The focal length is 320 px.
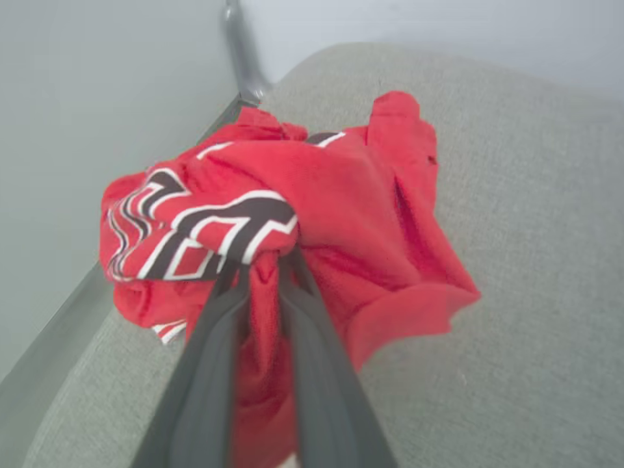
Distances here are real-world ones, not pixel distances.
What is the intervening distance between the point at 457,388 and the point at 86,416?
0.810 ft

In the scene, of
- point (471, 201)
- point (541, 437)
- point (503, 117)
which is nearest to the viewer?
point (541, 437)

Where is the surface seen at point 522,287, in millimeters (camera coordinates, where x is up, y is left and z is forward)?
(-34, -135, 217)

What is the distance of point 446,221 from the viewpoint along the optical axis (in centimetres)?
24.1

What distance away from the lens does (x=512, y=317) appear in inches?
8.23

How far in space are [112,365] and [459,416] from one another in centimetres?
23.1

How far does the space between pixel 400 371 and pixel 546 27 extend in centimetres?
44.2

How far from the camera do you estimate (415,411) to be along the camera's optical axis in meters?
0.188

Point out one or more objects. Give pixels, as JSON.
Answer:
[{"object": "garment", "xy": [357, 215]}]

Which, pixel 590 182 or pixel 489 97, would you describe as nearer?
pixel 590 182

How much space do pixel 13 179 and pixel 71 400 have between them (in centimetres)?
29.2

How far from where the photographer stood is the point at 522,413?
0.186 meters

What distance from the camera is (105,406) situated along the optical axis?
0.207m

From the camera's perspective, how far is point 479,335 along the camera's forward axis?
0.673ft

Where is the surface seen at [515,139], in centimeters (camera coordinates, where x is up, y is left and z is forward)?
(8.0, -17.0, 27.9)

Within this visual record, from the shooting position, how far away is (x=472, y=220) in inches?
9.49

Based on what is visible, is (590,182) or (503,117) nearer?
(590,182)

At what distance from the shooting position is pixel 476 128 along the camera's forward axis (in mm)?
286
